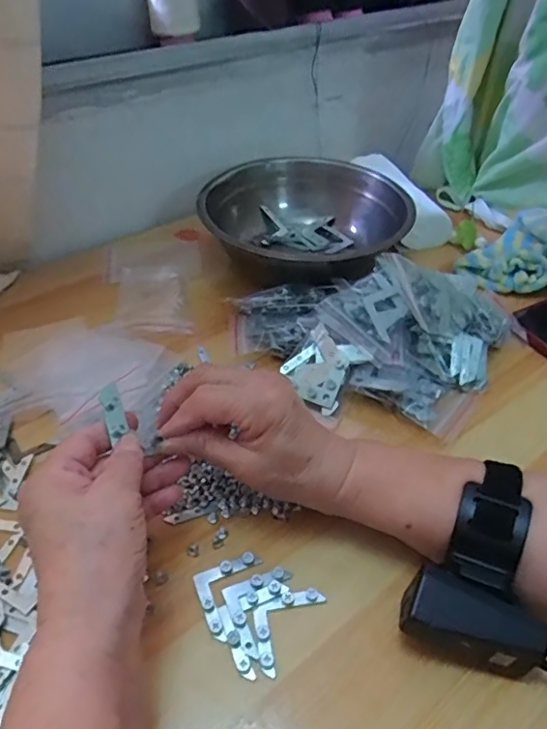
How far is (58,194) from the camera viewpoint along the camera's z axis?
57.3cm

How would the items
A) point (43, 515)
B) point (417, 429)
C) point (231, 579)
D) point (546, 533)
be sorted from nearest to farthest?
1. point (43, 515)
2. point (546, 533)
3. point (231, 579)
4. point (417, 429)

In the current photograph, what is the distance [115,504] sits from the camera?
0.258 meters

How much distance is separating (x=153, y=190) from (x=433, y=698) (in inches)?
21.63

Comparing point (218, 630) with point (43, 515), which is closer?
point (43, 515)

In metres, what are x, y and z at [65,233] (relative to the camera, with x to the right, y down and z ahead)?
(-0.225, -0.141, 0.593)

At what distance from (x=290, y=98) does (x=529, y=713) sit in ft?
2.113

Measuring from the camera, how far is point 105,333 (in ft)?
1.553

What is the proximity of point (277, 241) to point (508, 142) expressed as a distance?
278 millimetres

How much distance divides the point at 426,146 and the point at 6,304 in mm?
513

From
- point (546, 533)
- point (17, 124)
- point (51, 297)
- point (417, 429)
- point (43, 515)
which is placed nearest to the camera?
point (43, 515)

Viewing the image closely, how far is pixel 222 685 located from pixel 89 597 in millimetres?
105

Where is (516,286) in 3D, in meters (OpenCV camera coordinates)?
(0.240, -0.077, 0.543)

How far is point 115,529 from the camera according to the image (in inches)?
9.91

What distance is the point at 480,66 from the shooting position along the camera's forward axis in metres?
0.575

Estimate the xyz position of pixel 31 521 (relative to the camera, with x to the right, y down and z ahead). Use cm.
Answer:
(-11.5, 7.4, 26.1)

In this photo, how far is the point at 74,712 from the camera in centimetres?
20.9

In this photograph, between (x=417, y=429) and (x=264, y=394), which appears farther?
(x=417, y=429)

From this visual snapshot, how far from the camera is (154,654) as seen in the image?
0.304m

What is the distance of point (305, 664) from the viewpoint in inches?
11.62

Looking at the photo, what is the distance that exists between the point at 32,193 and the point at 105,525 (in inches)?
15.12

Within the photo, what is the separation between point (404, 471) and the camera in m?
0.321

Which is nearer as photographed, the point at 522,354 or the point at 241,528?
the point at 241,528
